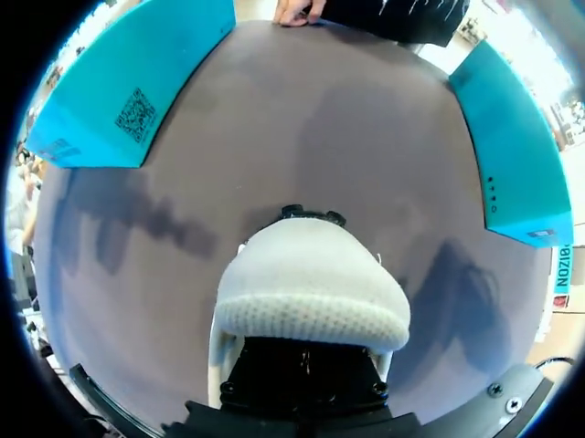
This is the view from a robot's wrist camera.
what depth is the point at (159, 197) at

13.8 cm

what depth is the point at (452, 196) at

16.7 cm

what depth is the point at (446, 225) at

16.1 cm

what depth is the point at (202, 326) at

12.8 cm

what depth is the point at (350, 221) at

15.1 cm

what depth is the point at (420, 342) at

14.3 cm

